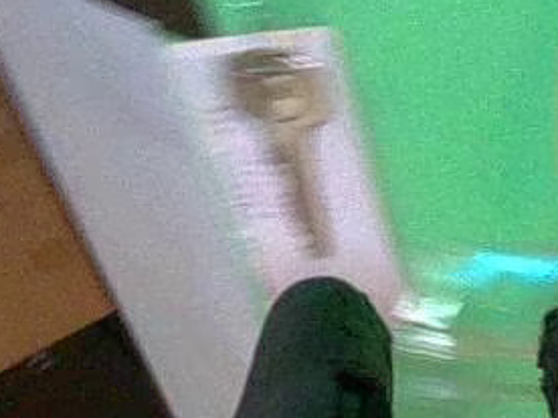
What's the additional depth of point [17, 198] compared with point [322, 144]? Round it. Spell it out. Forty-two centimetres.
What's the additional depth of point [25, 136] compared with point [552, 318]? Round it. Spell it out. Fifty-three centimetres.
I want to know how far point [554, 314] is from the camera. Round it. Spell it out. Nine centimetres.
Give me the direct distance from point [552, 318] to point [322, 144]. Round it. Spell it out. Twelve centimetres.
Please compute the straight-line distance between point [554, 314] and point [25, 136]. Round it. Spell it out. Fifty-seven centimetres.
